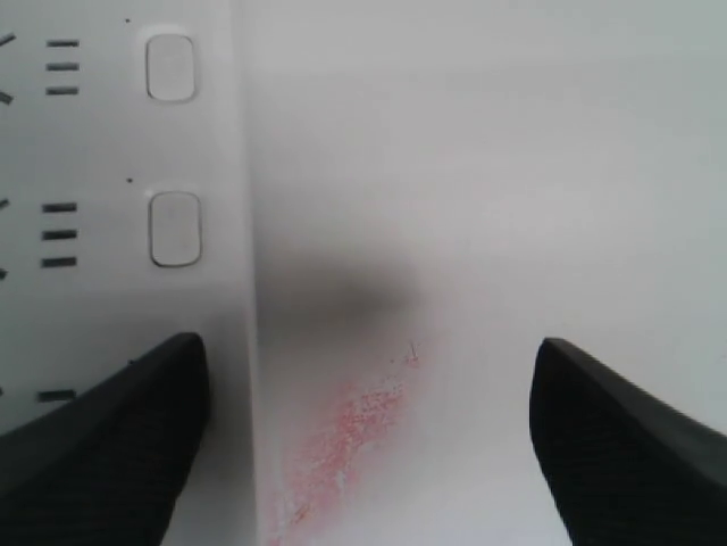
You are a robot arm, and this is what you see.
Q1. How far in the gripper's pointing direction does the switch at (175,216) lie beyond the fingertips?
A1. about 1.0 inches

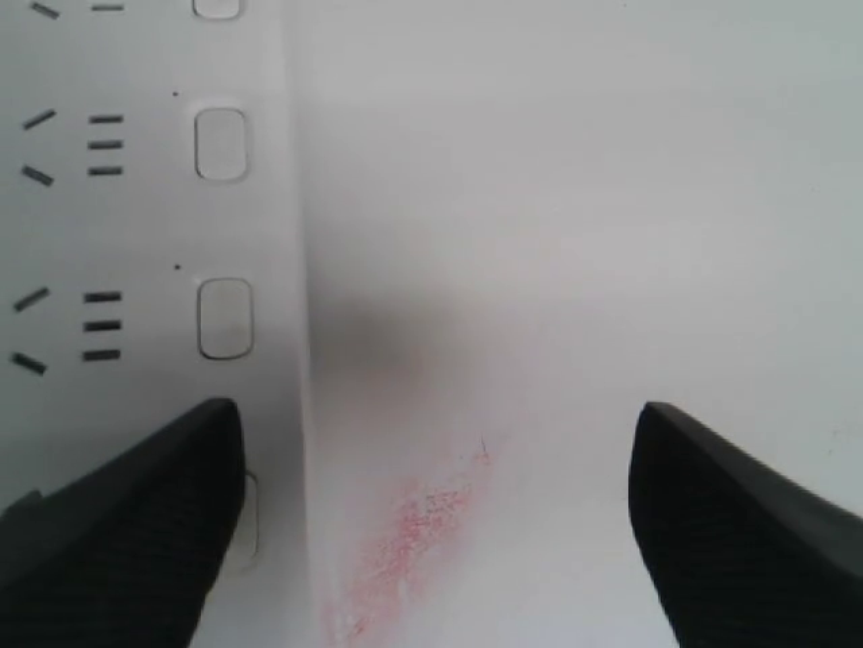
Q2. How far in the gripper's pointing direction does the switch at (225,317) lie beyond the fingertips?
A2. about 1.4 inches

